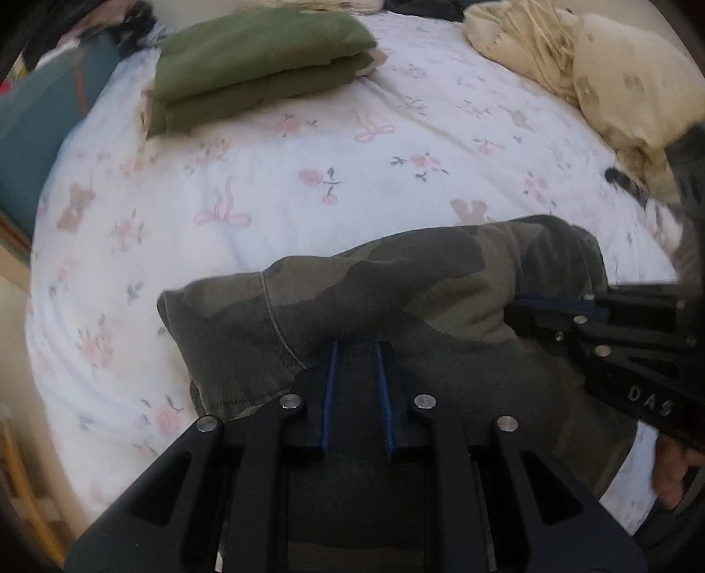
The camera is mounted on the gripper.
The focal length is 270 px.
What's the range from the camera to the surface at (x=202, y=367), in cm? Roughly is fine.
About 11cm.

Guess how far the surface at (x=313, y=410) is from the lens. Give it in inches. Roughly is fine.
Around 3in.

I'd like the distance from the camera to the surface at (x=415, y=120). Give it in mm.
Roughly 265mm from the viewpoint.

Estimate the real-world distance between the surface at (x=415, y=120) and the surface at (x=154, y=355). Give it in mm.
Straight line: 337mm.

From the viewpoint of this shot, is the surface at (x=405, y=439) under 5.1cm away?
nope

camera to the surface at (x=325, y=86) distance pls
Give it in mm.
About 253mm.

